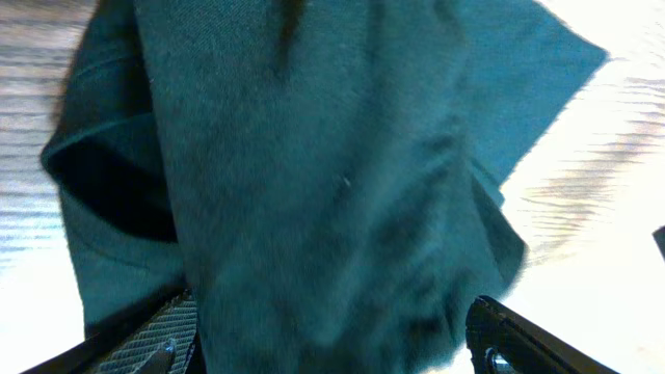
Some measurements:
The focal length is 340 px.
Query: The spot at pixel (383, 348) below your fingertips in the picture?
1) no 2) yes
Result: 2) yes
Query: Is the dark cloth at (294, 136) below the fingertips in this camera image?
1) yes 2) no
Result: 2) no
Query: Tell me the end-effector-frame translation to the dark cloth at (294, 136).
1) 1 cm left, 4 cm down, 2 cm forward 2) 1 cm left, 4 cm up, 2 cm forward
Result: 2) 1 cm left, 4 cm up, 2 cm forward
